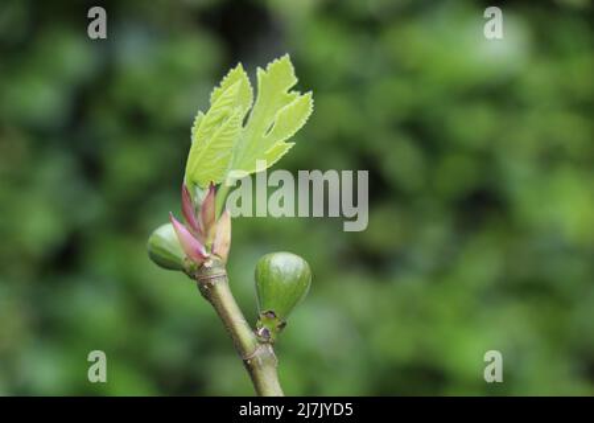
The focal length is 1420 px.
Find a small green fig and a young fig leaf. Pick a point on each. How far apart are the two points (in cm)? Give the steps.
Small green fig: pixel (279, 290), depth ≈ 41.8 cm
Young fig leaf: pixel (252, 136), depth ≈ 41.0 cm
Offset across the image ≈ 4.5 cm
Depth offset = 41.8 - 41.0 = 0.8 cm
Straight-line distance = sqrt(offset across the image^2 + depth offset^2) = sqrt(4.5^2 + 0.8^2) = 4.6 cm
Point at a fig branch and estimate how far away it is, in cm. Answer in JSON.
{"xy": [214, 220], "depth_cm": 41.3}
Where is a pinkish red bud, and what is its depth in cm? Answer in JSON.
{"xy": [209, 214], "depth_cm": 41.2}
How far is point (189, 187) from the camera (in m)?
0.408
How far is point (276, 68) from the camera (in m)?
0.422
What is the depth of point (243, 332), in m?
0.375
